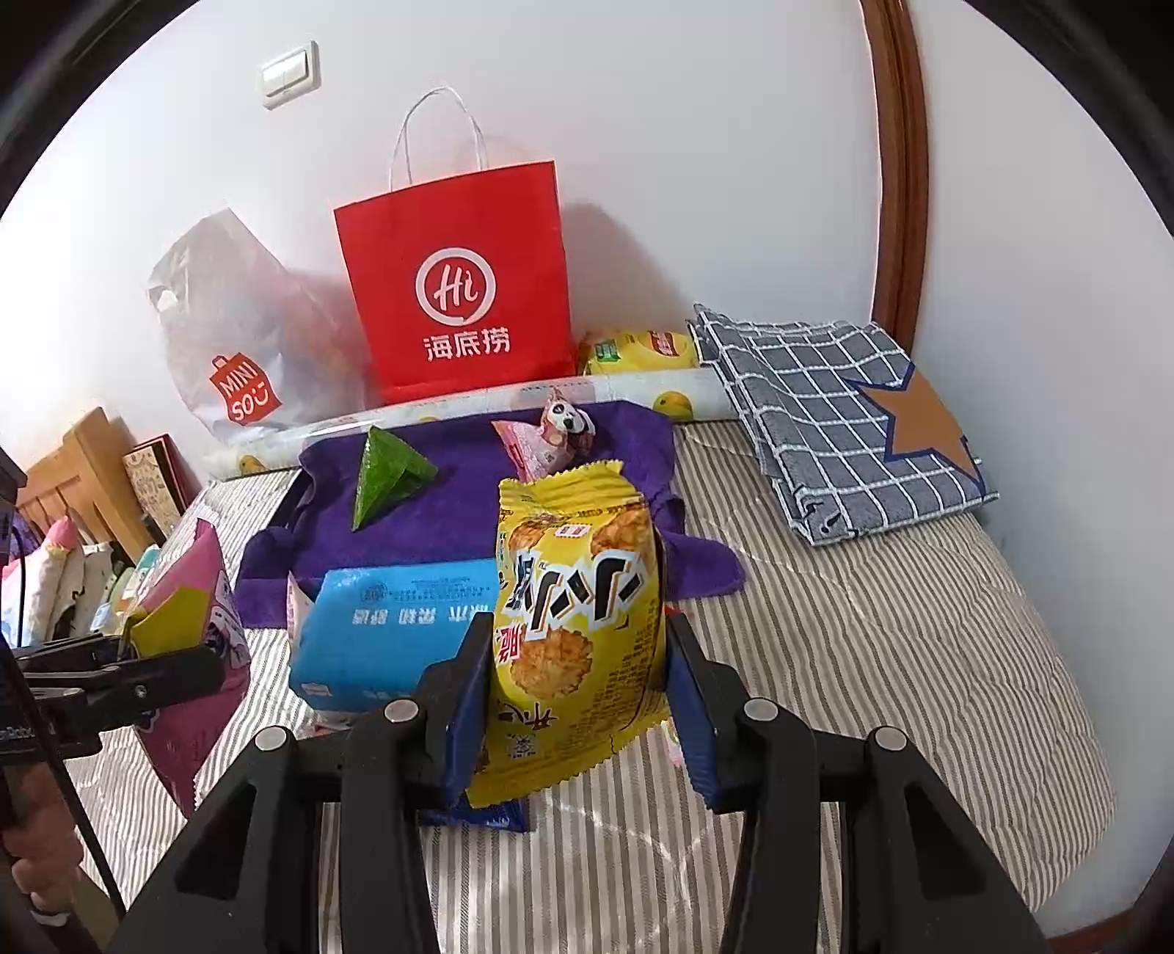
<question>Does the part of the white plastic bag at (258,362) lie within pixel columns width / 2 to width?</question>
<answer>no</answer>
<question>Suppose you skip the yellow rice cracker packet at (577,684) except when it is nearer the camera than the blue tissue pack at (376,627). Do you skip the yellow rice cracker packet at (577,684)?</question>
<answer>no</answer>
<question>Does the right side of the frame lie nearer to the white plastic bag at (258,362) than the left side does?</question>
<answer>no</answer>
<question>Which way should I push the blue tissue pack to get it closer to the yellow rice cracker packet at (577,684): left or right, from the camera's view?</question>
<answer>right</answer>
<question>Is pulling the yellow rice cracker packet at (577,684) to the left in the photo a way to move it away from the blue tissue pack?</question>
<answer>no</answer>
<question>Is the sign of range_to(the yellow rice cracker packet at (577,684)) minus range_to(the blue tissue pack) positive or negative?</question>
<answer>negative</answer>
